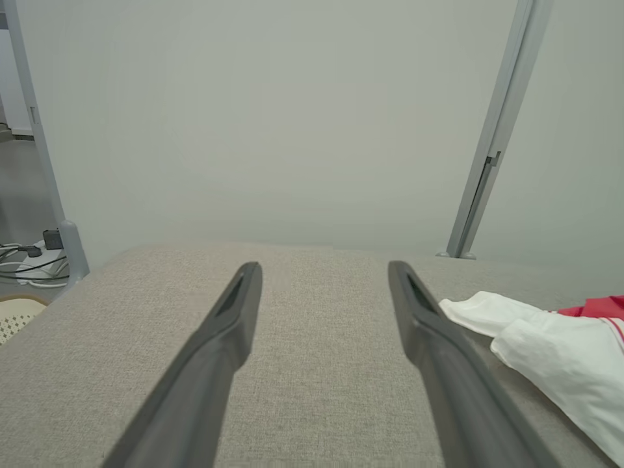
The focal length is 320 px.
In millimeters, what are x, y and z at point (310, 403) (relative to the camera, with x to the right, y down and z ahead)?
(-1, 133, 244)

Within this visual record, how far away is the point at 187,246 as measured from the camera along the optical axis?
49.9 centimetres

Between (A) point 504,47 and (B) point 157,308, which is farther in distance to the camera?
(A) point 504,47

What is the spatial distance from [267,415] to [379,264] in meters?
0.28

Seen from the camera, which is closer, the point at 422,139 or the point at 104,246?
the point at 422,139

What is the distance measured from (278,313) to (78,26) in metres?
0.72

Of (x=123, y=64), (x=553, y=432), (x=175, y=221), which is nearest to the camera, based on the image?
(x=553, y=432)

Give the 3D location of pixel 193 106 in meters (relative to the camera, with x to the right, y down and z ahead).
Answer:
(-0.252, -0.271, 0.703)

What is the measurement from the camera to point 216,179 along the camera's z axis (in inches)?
30.11

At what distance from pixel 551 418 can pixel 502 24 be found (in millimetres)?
702

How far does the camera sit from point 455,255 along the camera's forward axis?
0.83m

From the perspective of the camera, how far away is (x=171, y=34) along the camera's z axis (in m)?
0.65

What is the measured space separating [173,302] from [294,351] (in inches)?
6.07

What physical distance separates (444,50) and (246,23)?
1.304 feet

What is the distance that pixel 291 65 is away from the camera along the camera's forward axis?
2.171 ft

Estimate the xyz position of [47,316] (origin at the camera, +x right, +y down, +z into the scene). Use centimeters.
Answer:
(-28.2, 8.8, 34.3)

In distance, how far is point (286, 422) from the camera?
0.23 m

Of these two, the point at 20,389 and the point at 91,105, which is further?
the point at 91,105

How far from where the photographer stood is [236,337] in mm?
78

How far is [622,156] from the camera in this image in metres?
0.69

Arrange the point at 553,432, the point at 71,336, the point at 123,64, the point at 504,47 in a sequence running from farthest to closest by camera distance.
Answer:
the point at 123,64
the point at 504,47
the point at 71,336
the point at 553,432

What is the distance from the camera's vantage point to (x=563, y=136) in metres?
0.68

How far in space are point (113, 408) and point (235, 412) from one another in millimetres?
92
